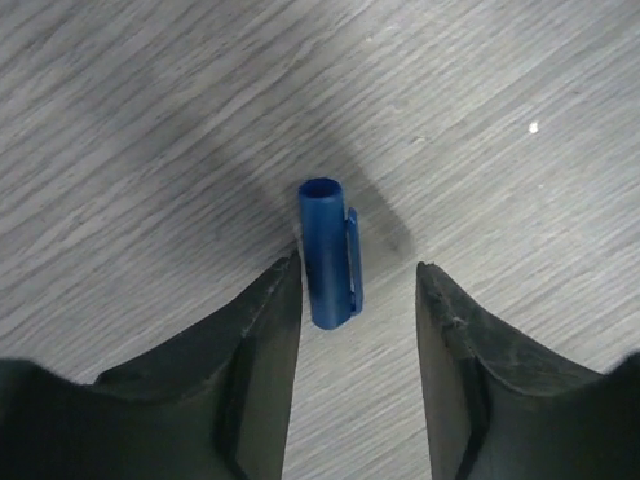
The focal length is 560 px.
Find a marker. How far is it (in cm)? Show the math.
Location: (330, 228)
Edges: (304, 256), (360, 250)
Size in pixels = sqrt((360 - 304)^2 + (256 - 250)^2) = 56 px
Actual size: about 1.5 cm
Distance from the camera = focal length * actual size / size in pixels = 560 * 1.5 / 56 = 15.0 cm
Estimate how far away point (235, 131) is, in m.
0.130
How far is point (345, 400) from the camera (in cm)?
18.5
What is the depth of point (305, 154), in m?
0.136
